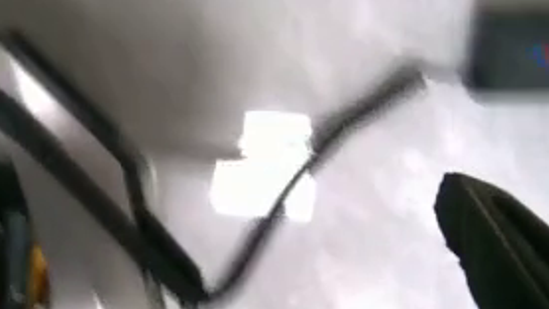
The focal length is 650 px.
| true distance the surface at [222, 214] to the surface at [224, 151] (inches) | 3.3 |
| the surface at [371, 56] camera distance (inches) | 30.7 |
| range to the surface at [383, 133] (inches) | 31.8 |
